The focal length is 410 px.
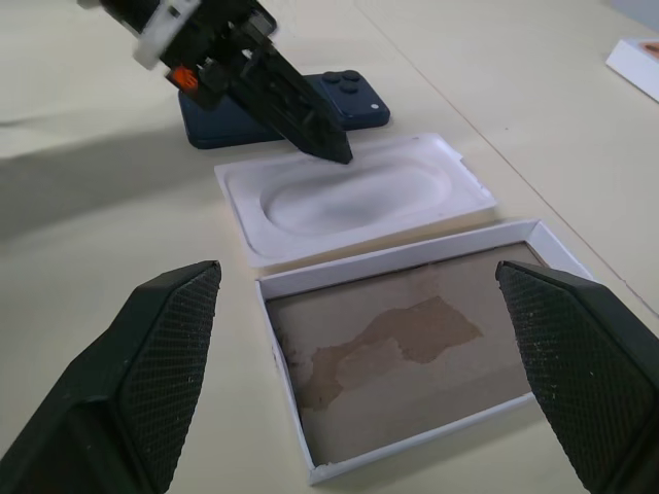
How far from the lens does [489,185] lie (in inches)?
12.27

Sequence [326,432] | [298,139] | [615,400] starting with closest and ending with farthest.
[615,400]
[326,432]
[298,139]

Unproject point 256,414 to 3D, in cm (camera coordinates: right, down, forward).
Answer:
(-3.1, 7.7, 18.5)

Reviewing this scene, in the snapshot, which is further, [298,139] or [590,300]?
[298,139]

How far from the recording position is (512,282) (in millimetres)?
96

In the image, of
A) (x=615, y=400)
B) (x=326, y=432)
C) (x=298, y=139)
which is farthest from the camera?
(x=298, y=139)

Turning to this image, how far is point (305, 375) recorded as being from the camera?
19.9 cm

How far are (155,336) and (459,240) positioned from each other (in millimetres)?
214

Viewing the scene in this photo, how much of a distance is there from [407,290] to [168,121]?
235 mm

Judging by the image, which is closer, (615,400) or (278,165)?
(615,400)

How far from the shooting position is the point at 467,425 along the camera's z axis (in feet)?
0.610

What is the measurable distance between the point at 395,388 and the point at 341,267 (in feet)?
0.230

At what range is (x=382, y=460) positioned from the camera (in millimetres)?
173

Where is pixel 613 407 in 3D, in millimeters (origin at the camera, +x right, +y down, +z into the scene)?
(45, 25, 62)

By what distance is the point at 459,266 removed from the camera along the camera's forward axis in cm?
25.0

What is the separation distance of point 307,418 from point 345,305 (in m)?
0.065

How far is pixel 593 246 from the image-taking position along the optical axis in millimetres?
275

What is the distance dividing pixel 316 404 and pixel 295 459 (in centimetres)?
2.5

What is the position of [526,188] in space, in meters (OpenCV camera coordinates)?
(0.156, -0.044, 0.312)

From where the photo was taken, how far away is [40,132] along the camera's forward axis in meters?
0.309

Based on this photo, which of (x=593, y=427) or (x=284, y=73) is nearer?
(x=593, y=427)

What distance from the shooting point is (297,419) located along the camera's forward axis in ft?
0.580

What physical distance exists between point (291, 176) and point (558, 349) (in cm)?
22.7
